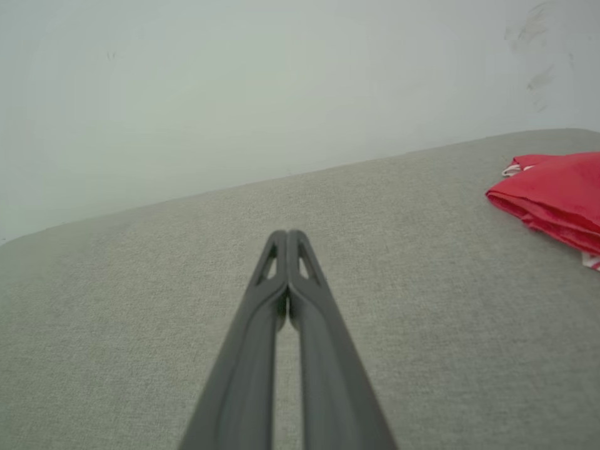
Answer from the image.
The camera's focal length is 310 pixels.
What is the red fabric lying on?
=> The grey surface
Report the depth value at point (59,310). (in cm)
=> 30.7
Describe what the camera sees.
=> A two-fingered gripper points out over a plain grey surface with a pale wall behind it. A folded red cloth with some white patterned parts lies at the right edge, partly out of view. The rest of the surface is empty.
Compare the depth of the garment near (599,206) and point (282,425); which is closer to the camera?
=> point (282,425)
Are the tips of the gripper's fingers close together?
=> Yes, they are close together.
